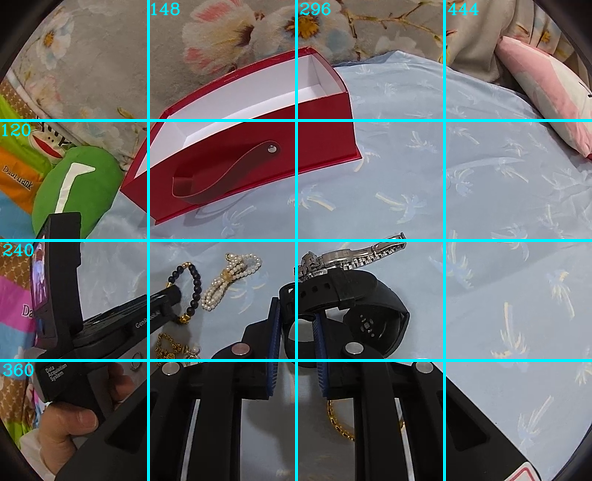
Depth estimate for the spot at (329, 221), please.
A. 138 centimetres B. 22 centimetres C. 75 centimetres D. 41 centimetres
B

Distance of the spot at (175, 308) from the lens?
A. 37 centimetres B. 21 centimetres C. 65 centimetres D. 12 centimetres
B

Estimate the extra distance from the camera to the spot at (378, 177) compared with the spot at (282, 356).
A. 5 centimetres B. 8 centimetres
B

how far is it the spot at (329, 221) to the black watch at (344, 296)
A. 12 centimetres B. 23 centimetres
A

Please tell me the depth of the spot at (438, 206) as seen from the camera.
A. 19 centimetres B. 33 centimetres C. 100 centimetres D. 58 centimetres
A

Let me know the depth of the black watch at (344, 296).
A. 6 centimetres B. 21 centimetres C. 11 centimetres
C

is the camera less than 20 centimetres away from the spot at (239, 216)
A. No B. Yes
A

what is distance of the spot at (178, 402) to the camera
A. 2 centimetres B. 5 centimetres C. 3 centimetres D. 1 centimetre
B

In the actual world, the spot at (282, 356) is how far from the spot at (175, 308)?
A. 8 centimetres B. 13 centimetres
B

